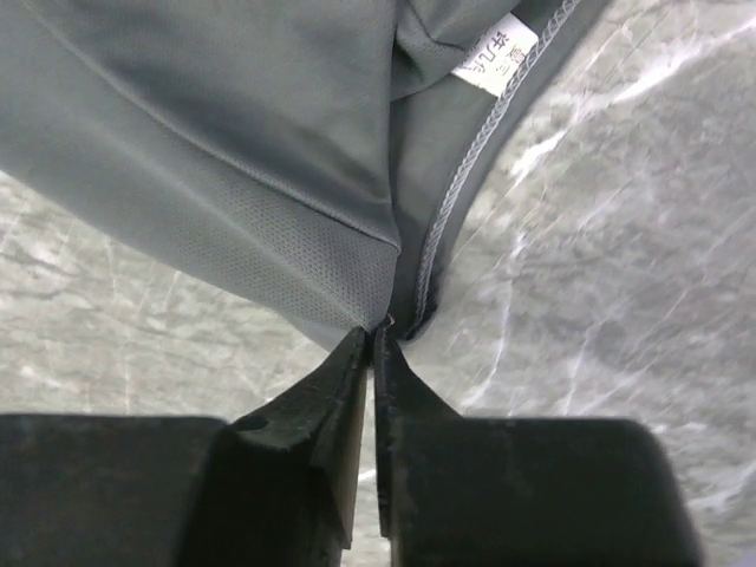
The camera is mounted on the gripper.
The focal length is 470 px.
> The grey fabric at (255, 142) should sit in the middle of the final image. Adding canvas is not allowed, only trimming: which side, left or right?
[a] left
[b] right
b
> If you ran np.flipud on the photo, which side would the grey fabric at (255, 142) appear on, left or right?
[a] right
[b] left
b
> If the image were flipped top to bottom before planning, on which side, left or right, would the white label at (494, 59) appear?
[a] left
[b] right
b
